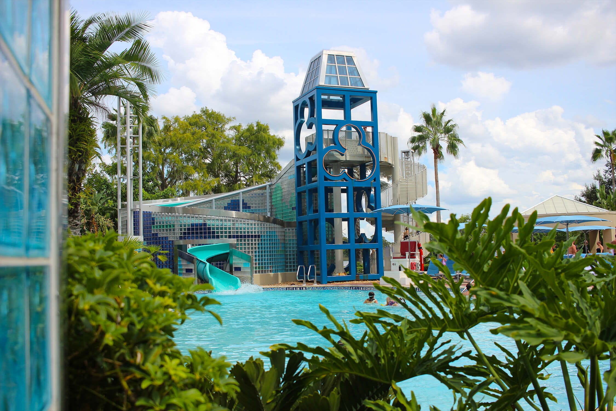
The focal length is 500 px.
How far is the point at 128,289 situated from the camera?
160cm

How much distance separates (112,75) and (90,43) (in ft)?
2.56

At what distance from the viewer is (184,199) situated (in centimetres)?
2620

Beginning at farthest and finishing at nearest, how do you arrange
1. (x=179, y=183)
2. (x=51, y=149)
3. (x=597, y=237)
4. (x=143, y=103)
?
(x=179, y=183) → (x=597, y=237) → (x=143, y=103) → (x=51, y=149)

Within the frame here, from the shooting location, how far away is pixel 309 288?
1964 centimetres

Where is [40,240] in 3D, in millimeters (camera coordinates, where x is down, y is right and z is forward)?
(90, -675, 1276)

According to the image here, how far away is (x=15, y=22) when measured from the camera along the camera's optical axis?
114cm

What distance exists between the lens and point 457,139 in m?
29.4

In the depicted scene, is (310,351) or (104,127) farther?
(104,127)

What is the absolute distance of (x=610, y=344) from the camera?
187 cm

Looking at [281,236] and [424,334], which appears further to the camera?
[281,236]

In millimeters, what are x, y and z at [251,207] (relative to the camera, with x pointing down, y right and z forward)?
(117, -2845, 25406)

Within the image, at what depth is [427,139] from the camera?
96.9 ft

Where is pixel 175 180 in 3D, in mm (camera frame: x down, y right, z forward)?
(-1707, -9002, 34406)

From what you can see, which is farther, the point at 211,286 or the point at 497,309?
the point at 211,286

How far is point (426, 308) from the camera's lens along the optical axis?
2.37m

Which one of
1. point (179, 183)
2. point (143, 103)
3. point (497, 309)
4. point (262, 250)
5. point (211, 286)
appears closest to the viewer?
point (497, 309)

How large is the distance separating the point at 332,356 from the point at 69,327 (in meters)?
1.25

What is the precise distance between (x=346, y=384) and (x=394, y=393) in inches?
11.8

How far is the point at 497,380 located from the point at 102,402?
6.01ft

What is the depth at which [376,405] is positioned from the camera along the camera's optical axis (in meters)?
2.29

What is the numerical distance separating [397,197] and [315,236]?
13.8ft

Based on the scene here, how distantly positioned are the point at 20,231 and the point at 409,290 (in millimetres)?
1715
